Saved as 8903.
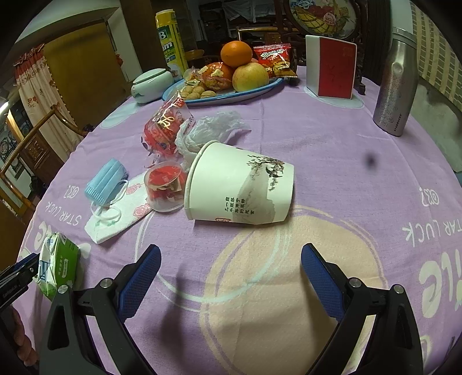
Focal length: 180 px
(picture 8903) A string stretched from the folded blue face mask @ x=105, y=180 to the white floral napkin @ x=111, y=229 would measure 7.5cm.
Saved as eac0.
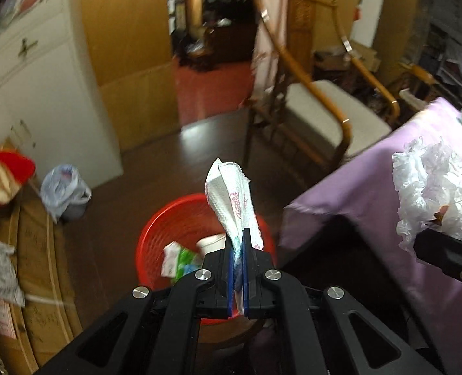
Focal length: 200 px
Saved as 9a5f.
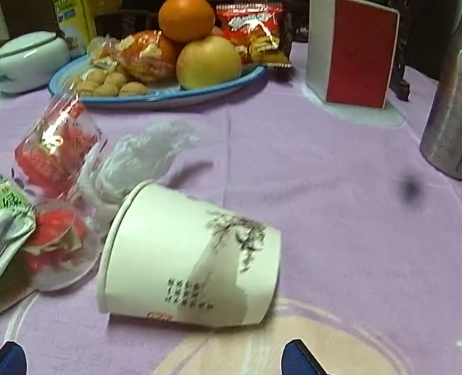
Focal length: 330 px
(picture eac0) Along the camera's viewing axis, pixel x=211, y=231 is 39.8cm out.
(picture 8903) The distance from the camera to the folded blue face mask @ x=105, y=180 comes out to 19.7cm.
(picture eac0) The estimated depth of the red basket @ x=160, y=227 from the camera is 32.4cm.
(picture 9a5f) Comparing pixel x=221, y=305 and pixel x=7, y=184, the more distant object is pixel x=7, y=184.
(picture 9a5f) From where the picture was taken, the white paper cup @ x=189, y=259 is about 15.1cm away.
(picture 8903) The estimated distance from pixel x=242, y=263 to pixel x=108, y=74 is 258.0cm.
